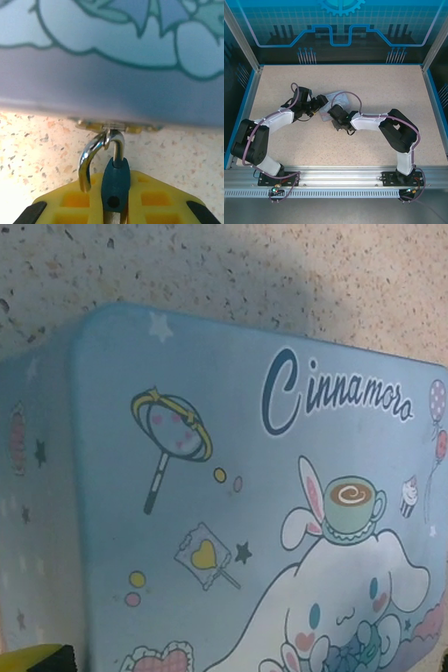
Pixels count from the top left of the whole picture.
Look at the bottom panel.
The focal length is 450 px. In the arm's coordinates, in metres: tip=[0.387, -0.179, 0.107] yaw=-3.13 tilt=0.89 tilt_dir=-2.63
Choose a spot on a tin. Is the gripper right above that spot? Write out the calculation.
Tin: at (259, 515)
Spot straight below the gripper: (189, 640)
Error right in the image ≈ 0.022 m
Error up in the image ≈ 0.029 m
Image right, in the arm's axes = (cos(yaw), sin(yaw)) = (cos(-3.13), sin(-3.13)) = (-1.000, -0.012)
Image up, in the arm's axes = (-sin(yaw), cos(yaw)) = (0.012, -1.000)
Move = error right * image right + error up * image up = 0.022 * (-1.000, -0.012) + 0.029 * (0.012, -1.000) = (-0.022, -0.029) m
Goal = tip + move = (0.387, -0.179) + (-0.022, -0.029) = (0.365, -0.208) m
Length of the move = sqrt((-0.022)^2 + (-0.029)^2) = 0.036 m
Lined up (within 0.02 m)? 0.036 >= 0.02, so no
